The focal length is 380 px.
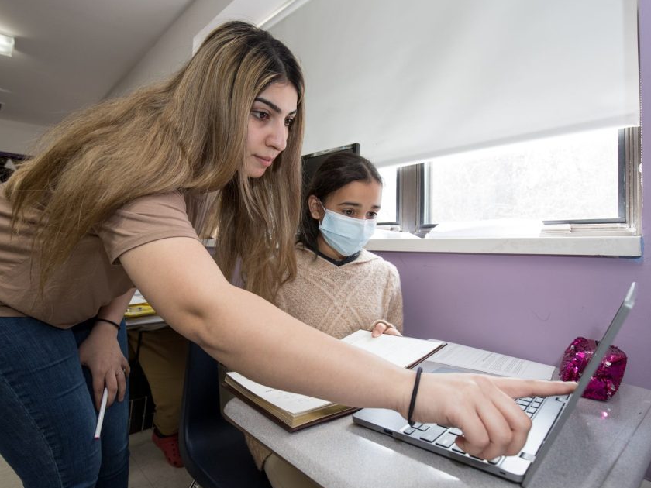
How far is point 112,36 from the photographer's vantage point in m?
2.84

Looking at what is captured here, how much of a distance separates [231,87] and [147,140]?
0.17 metres

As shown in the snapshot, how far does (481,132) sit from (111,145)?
40.8 inches

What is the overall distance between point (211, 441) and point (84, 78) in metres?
3.97

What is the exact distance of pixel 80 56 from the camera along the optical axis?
10.4ft

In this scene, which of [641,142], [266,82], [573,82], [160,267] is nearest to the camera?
[160,267]

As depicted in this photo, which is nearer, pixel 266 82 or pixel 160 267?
pixel 160 267

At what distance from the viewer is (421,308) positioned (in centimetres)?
124

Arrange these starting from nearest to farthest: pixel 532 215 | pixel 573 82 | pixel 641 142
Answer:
pixel 641 142 < pixel 573 82 < pixel 532 215

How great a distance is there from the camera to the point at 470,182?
141 centimetres

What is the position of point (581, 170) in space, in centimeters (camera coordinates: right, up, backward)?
(75, 22, -115)

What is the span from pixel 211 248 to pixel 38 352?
1.44m

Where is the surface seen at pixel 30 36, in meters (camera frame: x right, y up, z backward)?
(-2.28, 1.61, -2.82)

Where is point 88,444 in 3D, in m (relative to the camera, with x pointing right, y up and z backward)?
(-0.45, -0.38, -0.70)

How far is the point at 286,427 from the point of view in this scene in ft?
1.72

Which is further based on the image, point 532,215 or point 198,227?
point 532,215

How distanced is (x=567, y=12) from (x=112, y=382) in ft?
4.78

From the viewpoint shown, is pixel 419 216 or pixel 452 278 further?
pixel 419 216

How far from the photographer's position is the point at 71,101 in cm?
424

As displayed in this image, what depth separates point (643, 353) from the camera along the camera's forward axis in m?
0.82

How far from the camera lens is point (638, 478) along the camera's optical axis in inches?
17.4

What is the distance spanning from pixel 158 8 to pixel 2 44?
1413mm

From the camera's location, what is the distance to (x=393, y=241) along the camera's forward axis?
1.29 meters
